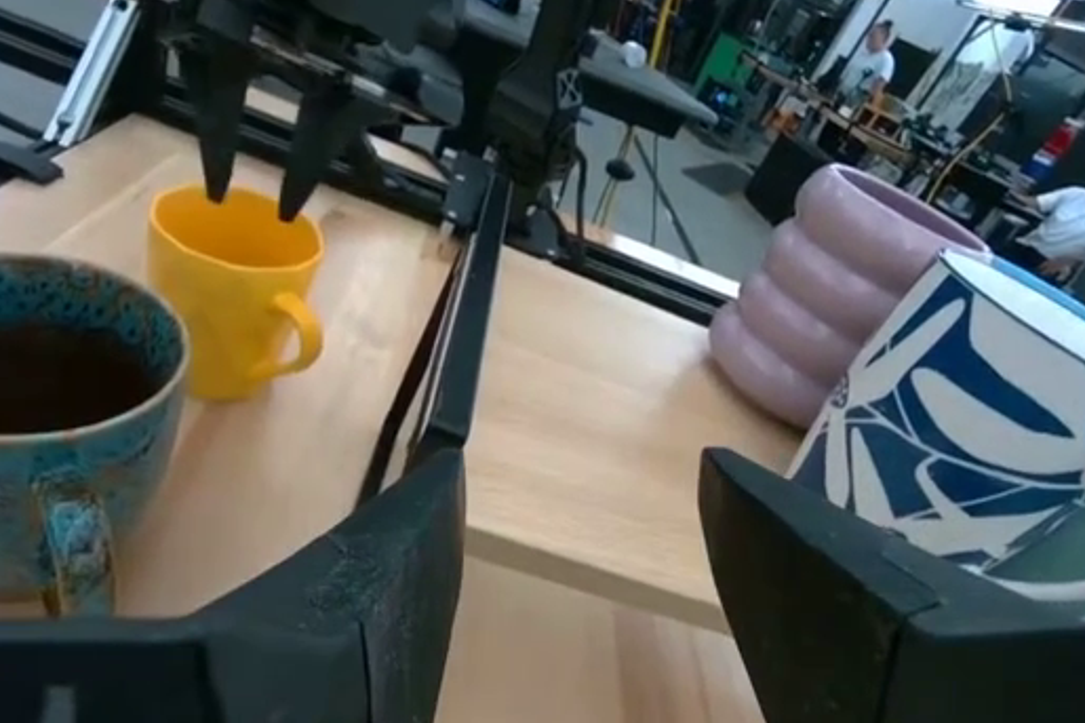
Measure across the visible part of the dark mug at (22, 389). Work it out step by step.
Real span: about 12.5 cm
Edge pixels: (22, 256), (22, 595)
Apparent span = 595 - 256 = 339 px
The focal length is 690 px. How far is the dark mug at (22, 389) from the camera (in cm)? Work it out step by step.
Distance from the camera = focal length * real span / apparent span = 690 * 12.5 / 339 = 25.4 cm
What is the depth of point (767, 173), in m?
4.810
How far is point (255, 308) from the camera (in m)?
0.353
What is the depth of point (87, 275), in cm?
26.7
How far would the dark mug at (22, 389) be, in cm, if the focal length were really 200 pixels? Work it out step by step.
Distance from the camera = focal length * real span / apparent span = 200 * 12.5 / 339 = 7.4 cm
